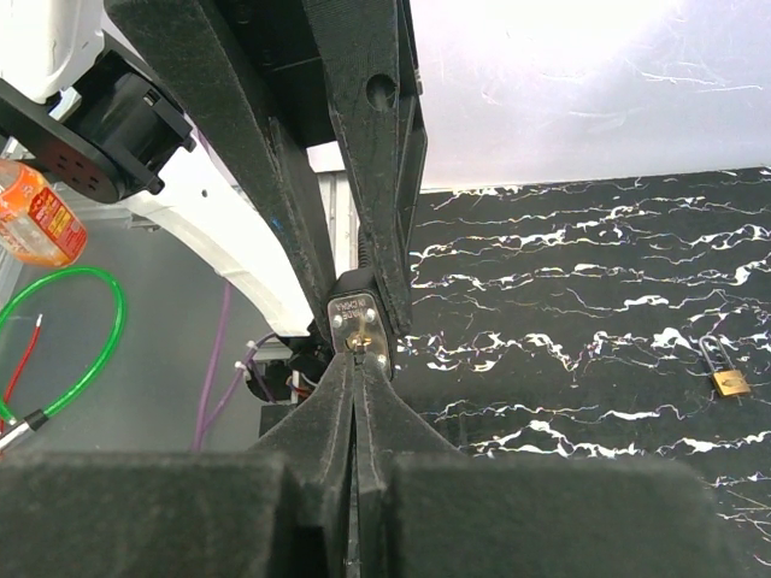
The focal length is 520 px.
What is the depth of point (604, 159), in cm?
74.4
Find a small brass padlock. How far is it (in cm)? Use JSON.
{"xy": [727, 378], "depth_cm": 56.8}
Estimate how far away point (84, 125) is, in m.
0.35
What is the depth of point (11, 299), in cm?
72.8
